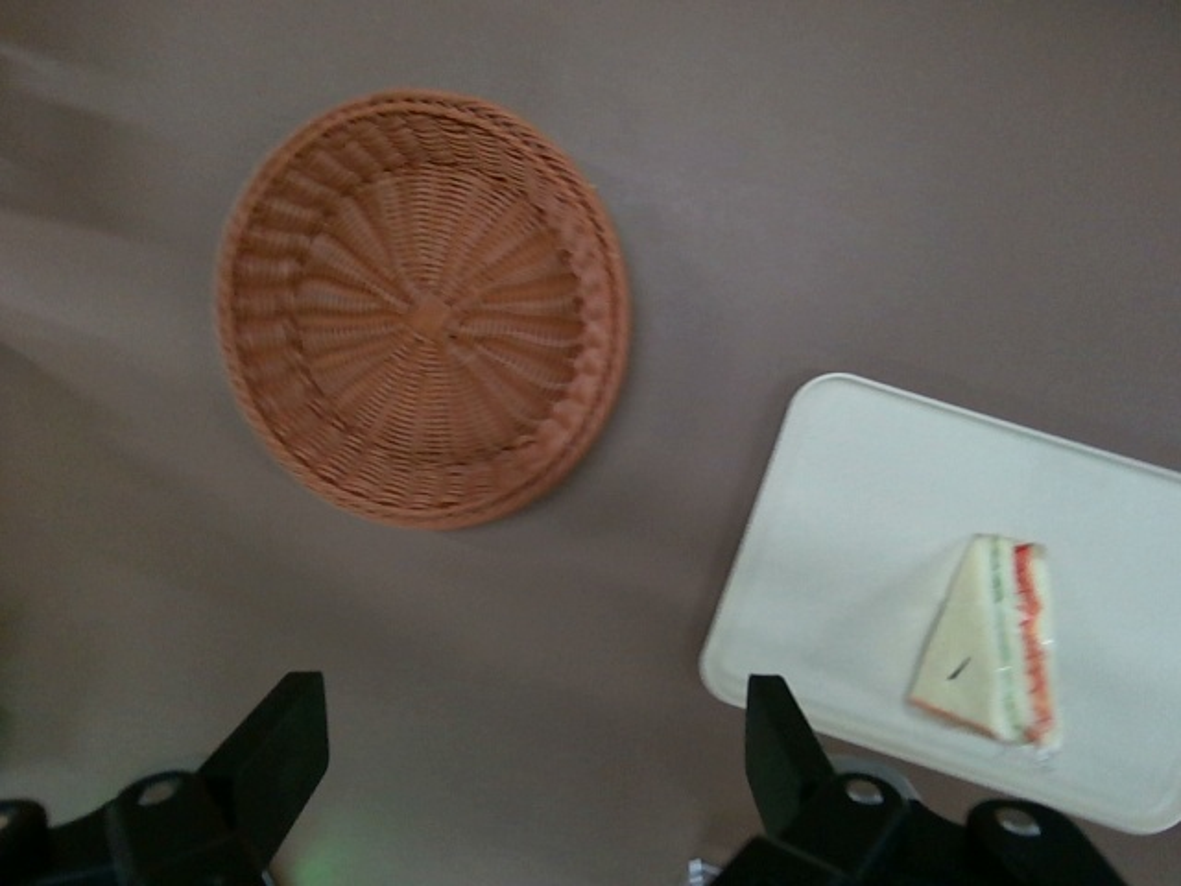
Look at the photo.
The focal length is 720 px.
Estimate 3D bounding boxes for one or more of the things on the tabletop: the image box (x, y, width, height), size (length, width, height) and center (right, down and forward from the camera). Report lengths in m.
- round wicker basket: [218, 92, 411, 436], [0.280, 0.280, 0.060], [-0.116, -0.088, 0.512] m

